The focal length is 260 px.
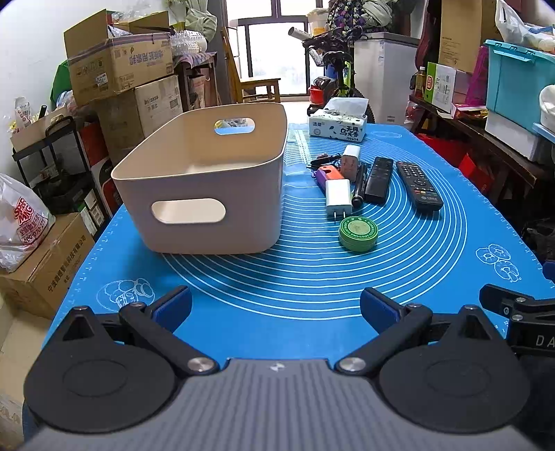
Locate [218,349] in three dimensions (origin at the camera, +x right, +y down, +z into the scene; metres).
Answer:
(-0.055, 0.110, 0.212)

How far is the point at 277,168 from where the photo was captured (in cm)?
24.2

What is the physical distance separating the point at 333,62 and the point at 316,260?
976mm

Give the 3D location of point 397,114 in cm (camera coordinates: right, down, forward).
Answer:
(75.2, -72.3, 141.3)

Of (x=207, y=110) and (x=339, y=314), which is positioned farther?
(x=207, y=110)

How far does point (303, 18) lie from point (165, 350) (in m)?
3.50

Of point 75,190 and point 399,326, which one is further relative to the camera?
point 75,190

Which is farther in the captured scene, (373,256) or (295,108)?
(295,108)

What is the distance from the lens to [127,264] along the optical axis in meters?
0.30

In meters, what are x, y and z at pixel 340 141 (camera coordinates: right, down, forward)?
(0.149, -0.211, 0.595)

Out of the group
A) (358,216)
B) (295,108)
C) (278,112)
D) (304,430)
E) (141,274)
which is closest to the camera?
(304,430)

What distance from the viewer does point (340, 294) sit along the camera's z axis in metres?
0.26

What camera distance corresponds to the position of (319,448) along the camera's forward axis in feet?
0.11

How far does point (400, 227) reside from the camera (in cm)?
33.3

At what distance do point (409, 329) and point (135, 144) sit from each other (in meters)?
1.19

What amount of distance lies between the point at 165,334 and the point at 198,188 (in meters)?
0.18

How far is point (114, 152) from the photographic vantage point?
993 mm

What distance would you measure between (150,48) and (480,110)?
4.699ft

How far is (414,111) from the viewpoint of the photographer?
4.013 ft

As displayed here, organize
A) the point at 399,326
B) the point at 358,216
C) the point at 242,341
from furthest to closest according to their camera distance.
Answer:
the point at 358,216, the point at 242,341, the point at 399,326

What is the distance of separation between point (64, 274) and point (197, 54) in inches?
53.90

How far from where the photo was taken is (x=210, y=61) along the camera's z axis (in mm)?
1629

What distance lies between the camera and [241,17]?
235.2 centimetres
